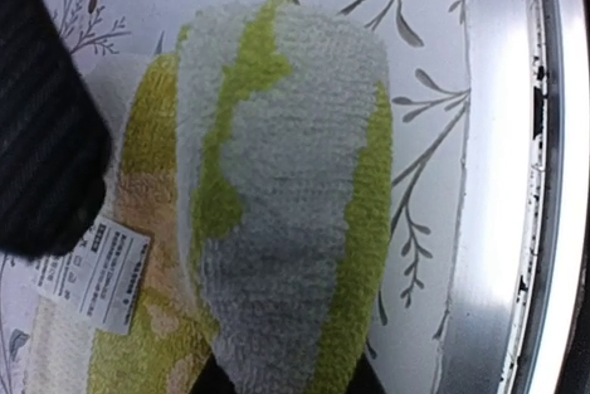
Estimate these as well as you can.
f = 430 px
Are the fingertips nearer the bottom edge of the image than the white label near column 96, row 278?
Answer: yes
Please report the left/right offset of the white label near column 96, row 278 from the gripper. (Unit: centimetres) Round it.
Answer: 5 to the left
